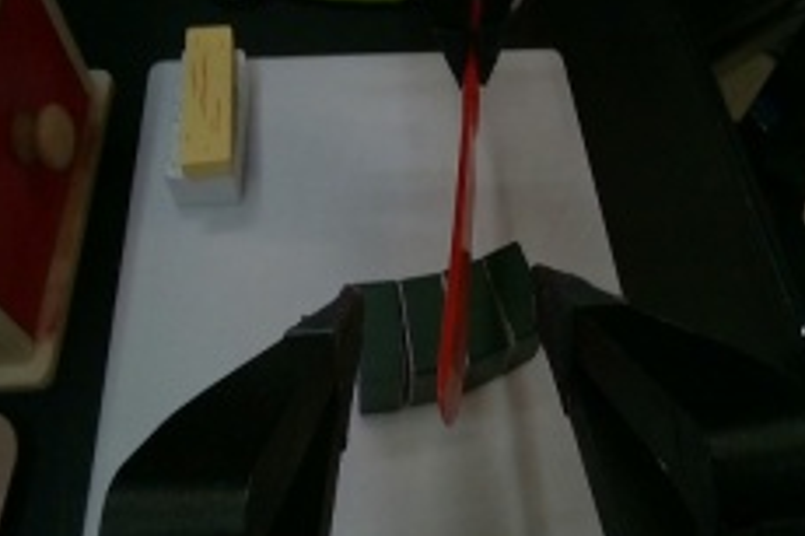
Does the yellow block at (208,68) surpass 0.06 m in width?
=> No
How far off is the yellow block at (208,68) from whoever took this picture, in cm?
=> It's roughly 33.2 cm from the lens.
